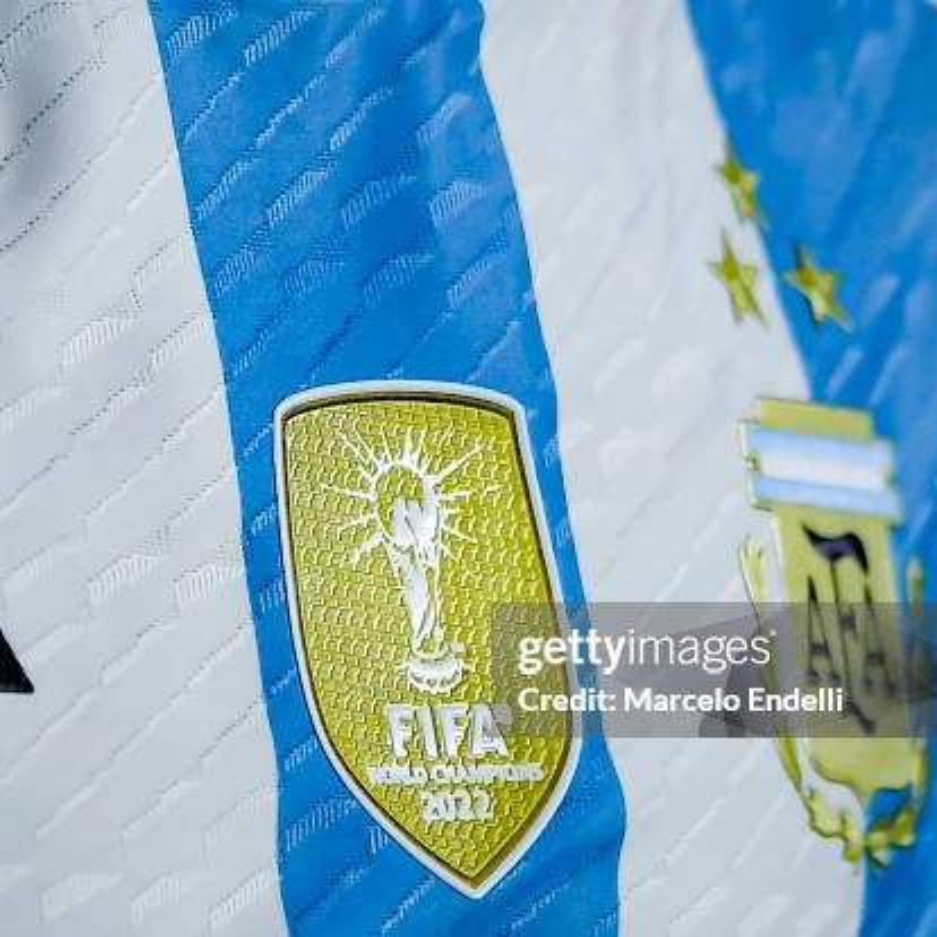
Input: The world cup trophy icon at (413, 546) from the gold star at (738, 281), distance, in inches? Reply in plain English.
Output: 3.1 inches or so.
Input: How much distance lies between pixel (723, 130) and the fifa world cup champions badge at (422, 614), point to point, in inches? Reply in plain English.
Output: Looks like 4.0 inches.
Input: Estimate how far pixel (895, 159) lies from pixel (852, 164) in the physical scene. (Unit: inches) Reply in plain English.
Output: The distance is about 0.4 inches.
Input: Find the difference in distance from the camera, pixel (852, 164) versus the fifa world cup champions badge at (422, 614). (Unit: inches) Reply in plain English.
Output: by 2.4 inches
